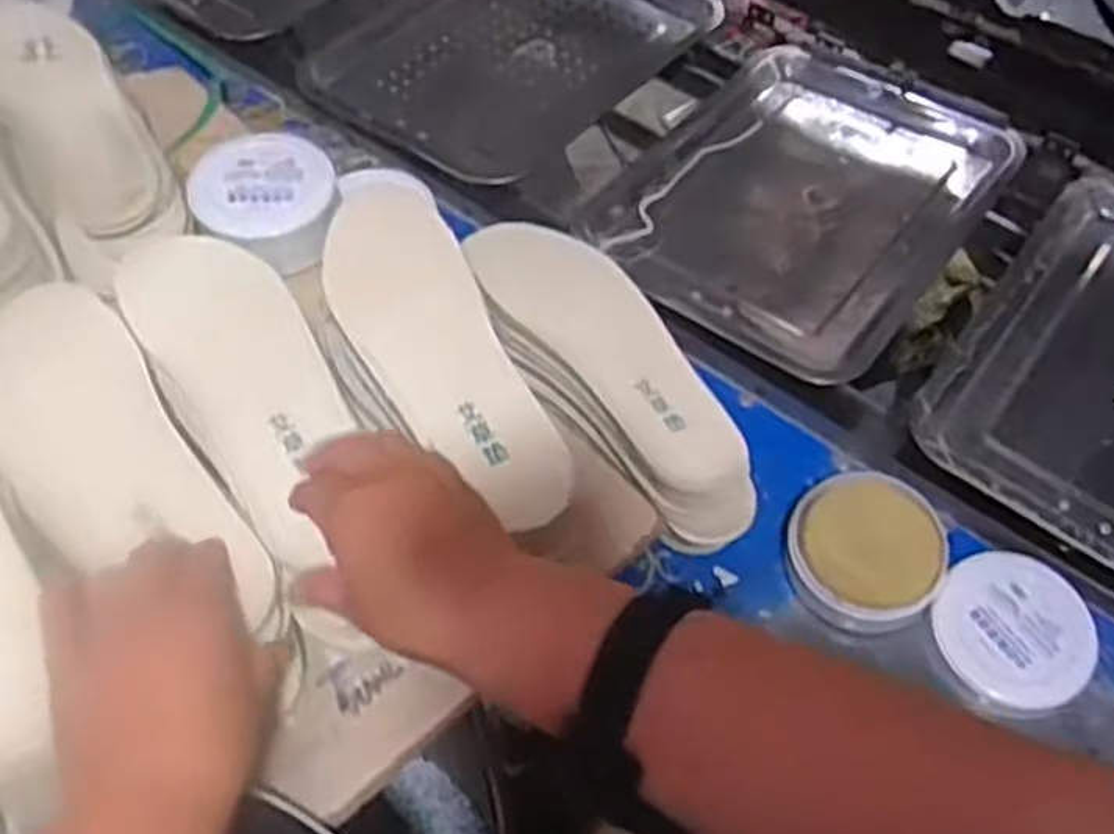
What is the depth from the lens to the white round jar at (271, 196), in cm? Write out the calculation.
Edge pixels: (187, 201), (339, 201)
Real size across the view ≈ 11.3 cm
Size in the image = 339 − 187 = 152 px
Focal length ≈ 1020 px
Depth = focal length × real size / size in the image = 1020 × 11.3 / 152 = 75.8 cm
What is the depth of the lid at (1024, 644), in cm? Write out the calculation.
Edge pixels: (931, 633), (1097, 633)
Real size across the view ≈ 10.9 cm
Size in the image = 1097 − 931 = 166 px
Depth = focal length × real size / size in the image = 1020 × 10.9 / 166 = 67.0 cm
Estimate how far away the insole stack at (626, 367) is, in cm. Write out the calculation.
Edge pixels: (499, 223), (730, 545)
Real size across the view ≈ 27.2 cm
Size in the image = √((730 − 499)² + (545 − 223)²) = 396 px
Depth = focal length × real size / size in the image = 1020 × 27.2 / 396 = 70.1 cm
